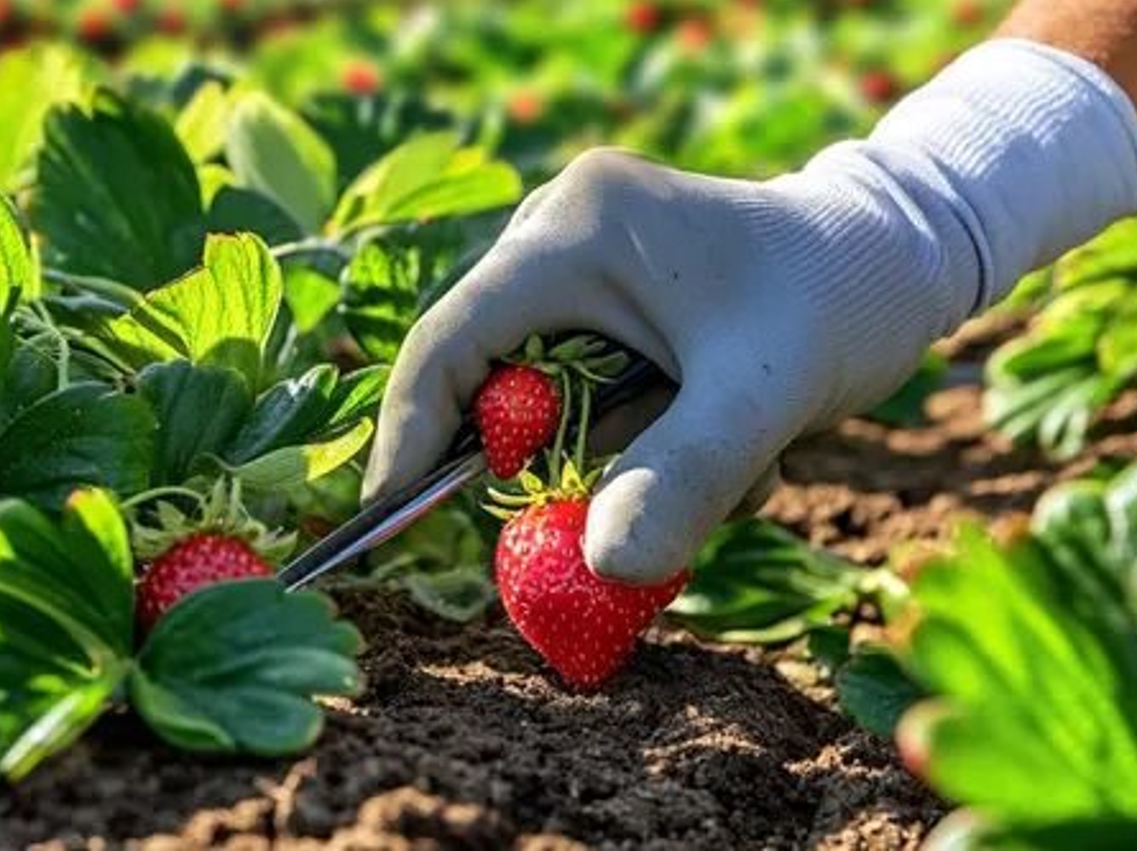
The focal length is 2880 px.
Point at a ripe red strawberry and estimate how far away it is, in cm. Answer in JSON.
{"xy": [571, 594], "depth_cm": 61.4}
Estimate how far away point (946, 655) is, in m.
0.469
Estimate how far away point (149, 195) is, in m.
0.733
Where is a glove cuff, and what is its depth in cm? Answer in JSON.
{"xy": [977, 187], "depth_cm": 68.8}
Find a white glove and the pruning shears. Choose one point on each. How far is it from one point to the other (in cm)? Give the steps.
White glove: at (778, 287), depth: about 64.9 cm
Pruning shears: at (453, 481), depth: about 62.6 cm
Gap in the image plane: about 8.4 cm
Depth gap = 64.9 - 62.6 = 2.3 cm
Total distance = sqrt(gap in the image plane^2 + depth gap^2) = sqrt(8.4^2 + 2.3^2) = 8.7 cm
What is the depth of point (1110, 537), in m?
0.490
